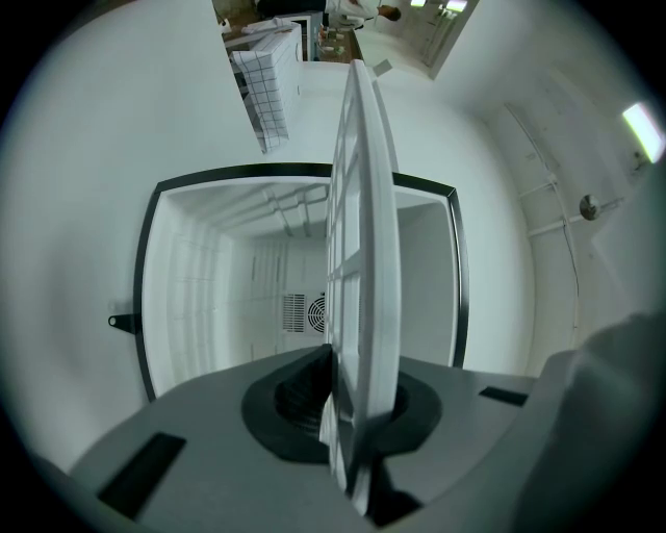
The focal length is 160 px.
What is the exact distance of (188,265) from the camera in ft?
0.797

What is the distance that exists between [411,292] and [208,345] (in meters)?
0.447

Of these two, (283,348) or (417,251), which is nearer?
(417,251)

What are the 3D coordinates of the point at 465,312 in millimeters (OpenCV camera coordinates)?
(172, 60, 165)

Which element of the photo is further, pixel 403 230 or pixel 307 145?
pixel 307 145

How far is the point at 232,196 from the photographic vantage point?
187 millimetres

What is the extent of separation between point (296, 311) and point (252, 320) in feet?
0.358

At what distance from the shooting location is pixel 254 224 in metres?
0.279

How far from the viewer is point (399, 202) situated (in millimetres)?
196

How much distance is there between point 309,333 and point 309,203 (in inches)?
10.91

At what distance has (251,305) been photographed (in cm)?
34.2

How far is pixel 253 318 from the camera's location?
339 millimetres

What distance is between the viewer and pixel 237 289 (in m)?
0.343

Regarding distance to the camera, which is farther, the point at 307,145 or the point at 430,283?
the point at 307,145

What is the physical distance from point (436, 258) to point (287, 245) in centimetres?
30.5

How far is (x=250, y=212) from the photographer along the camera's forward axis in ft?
0.776

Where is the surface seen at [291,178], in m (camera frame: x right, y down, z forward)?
(-0.049, -0.104, 0.167)
